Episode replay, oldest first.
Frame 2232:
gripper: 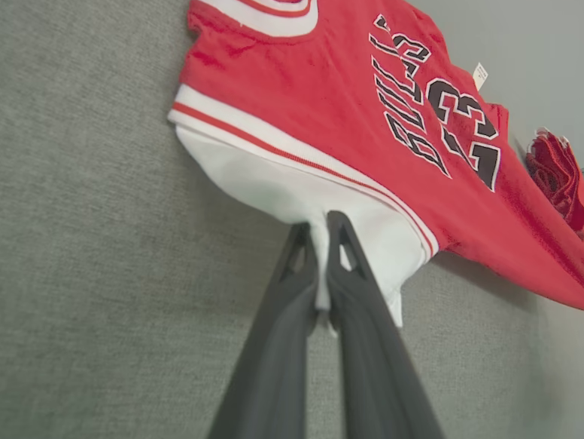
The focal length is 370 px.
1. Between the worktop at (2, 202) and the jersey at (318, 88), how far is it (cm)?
about 16.3 centimetres
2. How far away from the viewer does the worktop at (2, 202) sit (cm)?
about 12.5 centimetres
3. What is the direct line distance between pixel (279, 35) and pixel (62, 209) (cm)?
about 14.5 centimetres
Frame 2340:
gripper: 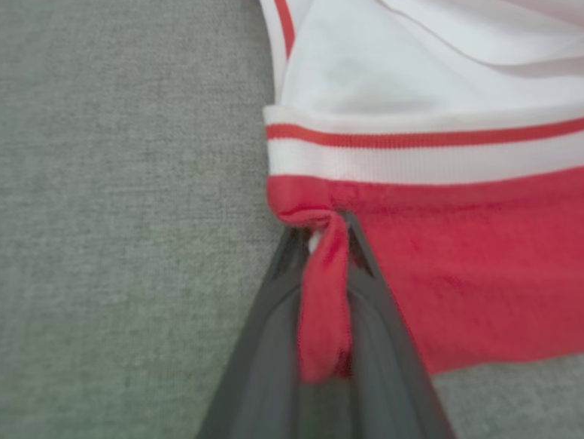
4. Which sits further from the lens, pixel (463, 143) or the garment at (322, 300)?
pixel (463, 143)
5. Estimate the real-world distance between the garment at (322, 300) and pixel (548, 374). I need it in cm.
about 5.5 centimetres
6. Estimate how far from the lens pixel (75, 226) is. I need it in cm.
about 10.2 centimetres
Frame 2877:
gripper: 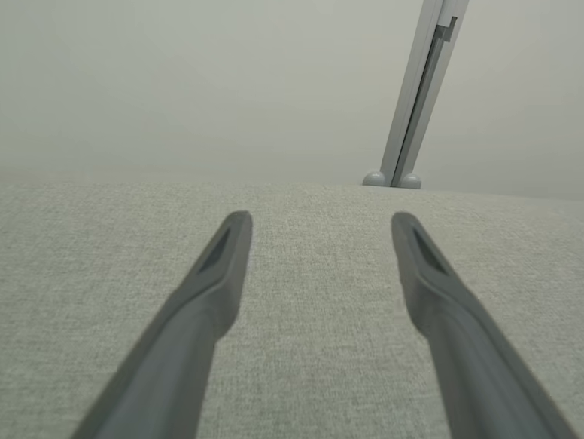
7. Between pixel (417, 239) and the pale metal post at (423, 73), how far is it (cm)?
about 56.3 centimetres
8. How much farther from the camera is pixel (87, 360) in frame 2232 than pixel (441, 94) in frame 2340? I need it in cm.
3.1 centimetres
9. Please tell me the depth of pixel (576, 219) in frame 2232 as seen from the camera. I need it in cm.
about 44.9 centimetres
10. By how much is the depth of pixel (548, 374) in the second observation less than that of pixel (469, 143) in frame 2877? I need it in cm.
54.3 centimetres
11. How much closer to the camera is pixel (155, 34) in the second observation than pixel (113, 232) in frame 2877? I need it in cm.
10.8 centimetres
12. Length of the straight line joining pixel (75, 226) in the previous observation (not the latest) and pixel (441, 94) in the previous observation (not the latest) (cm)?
about 10.7 centimetres
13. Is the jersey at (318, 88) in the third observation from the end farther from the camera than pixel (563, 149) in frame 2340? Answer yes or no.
yes
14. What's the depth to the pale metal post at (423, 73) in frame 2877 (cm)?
about 56.3 centimetres
